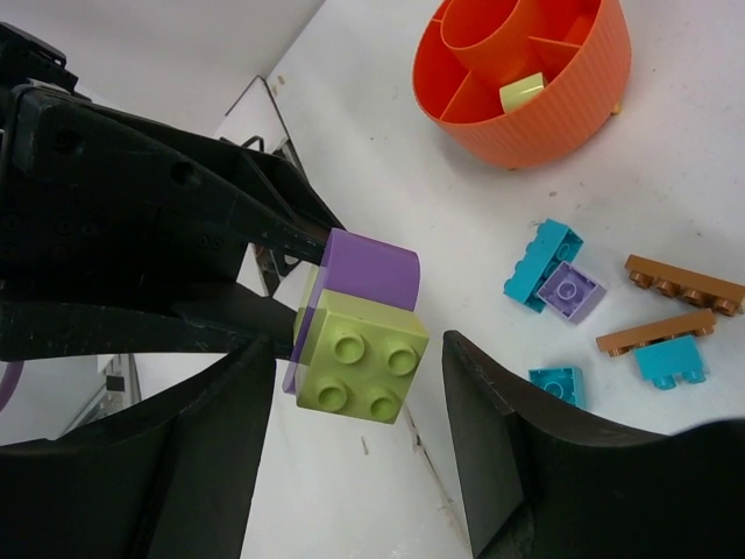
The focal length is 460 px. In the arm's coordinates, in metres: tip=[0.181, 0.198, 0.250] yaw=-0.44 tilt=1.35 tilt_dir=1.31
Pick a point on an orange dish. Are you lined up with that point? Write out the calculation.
Orange dish: at (482, 46)
Going straight down, the gripper lands at: (358, 342)
Error right in the picture ≈ 0.017 m
Error up in the picture ≈ 0.222 m
Picture right, in the arm's axes = (cos(yaw), sin(yaw)) = (cos(-0.44), sin(-0.44)) = (0.905, -0.426)
Picture up, in the arm's axes = (-sin(yaw), cos(yaw)) = (0.426, 0.905)
Move = error right * picture right + error up * picture up = 0.017 * (0.905, -0.426) + 0.222 * (0.426, 0.905) = (0.110, 0.194) m
Goal = tip + move = (0.181, 0.198) + (0.110, 0.194) = (0.291, 0.392) m
Distance to move = sqrt(0.110^2 + 0.194^2) = 0.223 m
Lined up (within 0.02 m)? 0.223 >= 0.02, so no
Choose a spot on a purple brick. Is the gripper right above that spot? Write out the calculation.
Purple brick: at (573, 294)
Going straight down, the gripper lands at: (358, 342)
Error right in the picture ≈ 0.018 m
Error up in the picture ≈ 0.077 m
Picture right, in the arm's axes = (cos(yaw), sin(yaw)) = (cos(-0.44), sin(-0.44)) = (0.905, -0.426)
Picture up, in the arm's axes = (-sin(yaw), cos(yaw)) = (0.426, 0.905)
Move = error right * picture right + error up * picture up = 0.018 * (0.905, -0.426) + 0.077 * (0.426, 0.905) = (0.049, 0.062) m
Goal = tip + move = (0.181, 0.198) + (0.049, 0.062) = (0.230, 0.260) m
Distance to move = sqrt(0.049^2 + 0.062^2) = 0.079 m
Lined up (within 0.02 m)? 0.079 >= 0.02, so no
